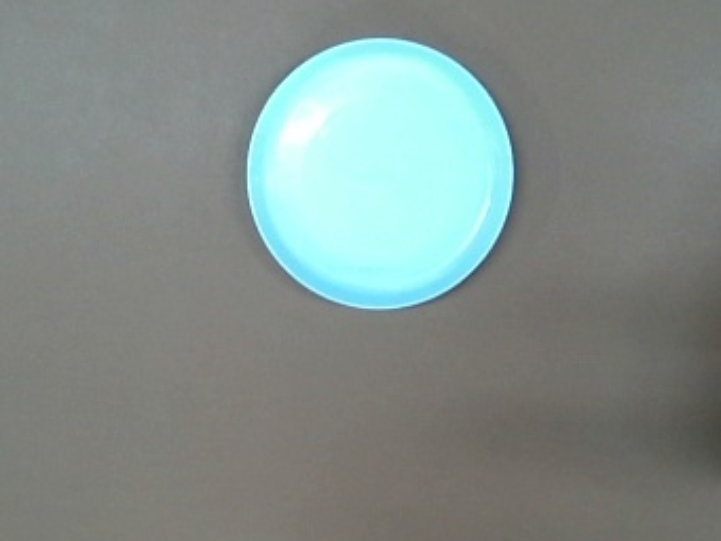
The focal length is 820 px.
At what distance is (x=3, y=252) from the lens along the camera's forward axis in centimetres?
61.4

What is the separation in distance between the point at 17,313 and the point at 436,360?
0.316 m

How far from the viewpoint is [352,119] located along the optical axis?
1.913 feet

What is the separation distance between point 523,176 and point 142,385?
32.2 cm

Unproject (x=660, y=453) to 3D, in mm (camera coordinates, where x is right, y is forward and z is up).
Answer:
(227, 604, -138)

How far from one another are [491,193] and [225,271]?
0.658 ft

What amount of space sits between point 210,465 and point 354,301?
0.568ft

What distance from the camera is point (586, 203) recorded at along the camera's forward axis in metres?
0.589

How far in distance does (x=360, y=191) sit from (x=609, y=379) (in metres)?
0.230

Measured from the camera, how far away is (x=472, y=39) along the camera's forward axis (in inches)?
22.87

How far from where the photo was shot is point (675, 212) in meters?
0.586

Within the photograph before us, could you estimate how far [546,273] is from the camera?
1.953 ft

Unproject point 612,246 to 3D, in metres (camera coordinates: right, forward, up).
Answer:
(0.181, 0.591, 0.017)

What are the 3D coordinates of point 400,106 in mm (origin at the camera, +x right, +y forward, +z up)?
(28, 581, 113)

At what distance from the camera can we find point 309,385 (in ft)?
2.010

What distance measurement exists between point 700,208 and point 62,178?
0.460m

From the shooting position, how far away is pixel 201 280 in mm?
609

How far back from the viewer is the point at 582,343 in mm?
599
